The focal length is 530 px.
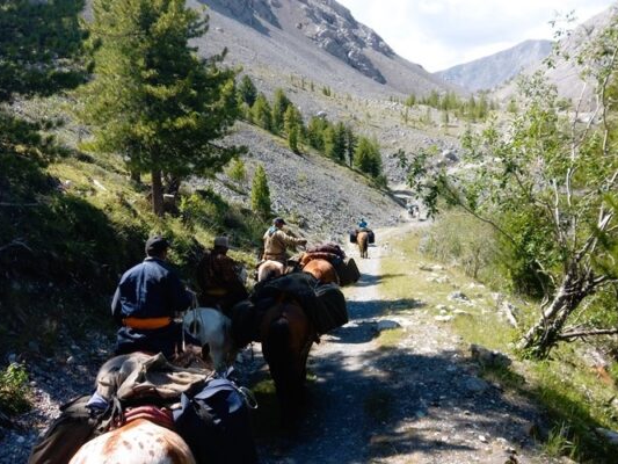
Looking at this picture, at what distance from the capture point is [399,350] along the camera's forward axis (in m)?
10.5

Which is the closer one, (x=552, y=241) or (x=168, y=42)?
(x=552, y=241)

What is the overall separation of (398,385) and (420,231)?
35.7 m

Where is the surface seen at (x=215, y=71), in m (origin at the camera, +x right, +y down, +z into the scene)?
(-3.15, -5.39, 17.98)

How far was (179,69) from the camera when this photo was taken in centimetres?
1674

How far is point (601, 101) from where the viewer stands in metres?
10.1

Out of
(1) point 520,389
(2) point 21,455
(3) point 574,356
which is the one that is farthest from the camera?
(3) point 574,356

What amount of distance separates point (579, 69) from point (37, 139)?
10.2 metres

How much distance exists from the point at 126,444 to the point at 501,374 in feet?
23.5

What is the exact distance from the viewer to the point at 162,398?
14.6 feet

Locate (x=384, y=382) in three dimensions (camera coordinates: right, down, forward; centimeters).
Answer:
(129, 256, 908)

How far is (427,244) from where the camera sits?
34.3 meters

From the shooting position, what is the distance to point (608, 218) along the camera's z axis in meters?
9.23

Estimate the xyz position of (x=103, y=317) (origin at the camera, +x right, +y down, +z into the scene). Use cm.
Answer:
(-394, 164, 1034)

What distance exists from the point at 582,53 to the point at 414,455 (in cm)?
790

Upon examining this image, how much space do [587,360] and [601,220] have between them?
24.0 feet

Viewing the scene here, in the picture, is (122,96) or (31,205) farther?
(122,96)

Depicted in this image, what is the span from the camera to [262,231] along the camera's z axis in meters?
28.5

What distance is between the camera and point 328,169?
234ft

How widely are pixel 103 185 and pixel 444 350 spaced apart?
488 inches

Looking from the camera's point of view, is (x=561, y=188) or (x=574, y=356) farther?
(x=574, y=356)

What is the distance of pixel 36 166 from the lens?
31.5 feet

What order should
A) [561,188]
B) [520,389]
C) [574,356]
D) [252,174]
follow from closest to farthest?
[520,389] < [561,188] < [574,356] < [252,174]
